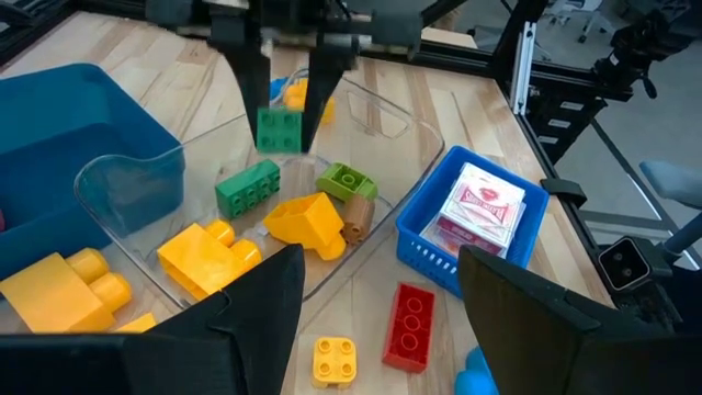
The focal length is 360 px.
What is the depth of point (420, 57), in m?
0.63
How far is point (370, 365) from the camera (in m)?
0.28
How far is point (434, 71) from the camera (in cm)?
64.0
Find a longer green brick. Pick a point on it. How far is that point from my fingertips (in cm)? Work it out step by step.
Where the fingertips would meet: at (386, 263), depth ~ 11.0 cm
Longer green brick: at (246, 188), depth ~ 34.0 cm
Ahead = object depth - fingertip depth = 34.0 - 11.0 = 23.0 cm
Right of the fingertips ~ -11.2 cm
Down from the fingertips ~ -3.1 cm
Distance = sqrt(ahead**2 + right**2 + down**2) = sqrt(23.0**2 + (-11.2)**2 + (-3.1)**2) = 25.8 cm
